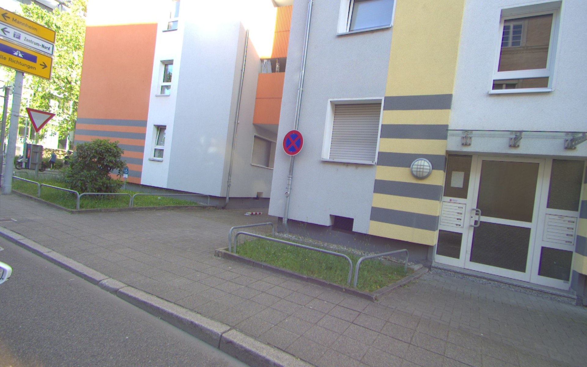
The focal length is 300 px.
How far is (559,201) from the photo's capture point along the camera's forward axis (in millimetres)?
5124

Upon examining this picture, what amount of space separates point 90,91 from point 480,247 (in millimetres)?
18173

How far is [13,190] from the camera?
9990 mm

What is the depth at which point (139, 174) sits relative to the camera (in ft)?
45.5

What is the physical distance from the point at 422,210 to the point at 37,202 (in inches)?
412

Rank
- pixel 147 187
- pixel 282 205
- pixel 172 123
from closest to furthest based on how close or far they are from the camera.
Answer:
pixel 282 205
pixel 172 123
pixel 147 187

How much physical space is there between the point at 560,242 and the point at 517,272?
2.65 ft

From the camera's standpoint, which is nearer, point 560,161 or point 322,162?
point 560,161

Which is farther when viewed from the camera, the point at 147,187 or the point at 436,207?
the point at 147,187

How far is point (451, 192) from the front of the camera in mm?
5981

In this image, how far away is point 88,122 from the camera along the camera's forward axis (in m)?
15.5

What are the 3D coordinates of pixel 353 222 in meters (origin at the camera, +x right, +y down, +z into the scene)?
(1.35, 0.68, 6.89)

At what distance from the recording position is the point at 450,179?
600cm

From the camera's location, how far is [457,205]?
19.4ft

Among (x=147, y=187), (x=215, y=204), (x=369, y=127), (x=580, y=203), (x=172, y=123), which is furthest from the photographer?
(x=147, y=187)

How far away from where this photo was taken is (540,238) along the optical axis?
525 centimetres

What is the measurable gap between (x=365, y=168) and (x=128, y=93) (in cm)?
1293

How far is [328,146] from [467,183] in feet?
9.74

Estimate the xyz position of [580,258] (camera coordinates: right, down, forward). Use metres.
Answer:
(4.57, 1.03, 4.83)

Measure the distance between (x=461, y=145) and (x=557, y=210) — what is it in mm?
1858

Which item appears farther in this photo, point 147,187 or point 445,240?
point 147,187

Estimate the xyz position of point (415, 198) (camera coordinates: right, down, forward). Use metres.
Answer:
(2.35, 0.13, 5.89)

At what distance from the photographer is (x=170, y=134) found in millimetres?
13075
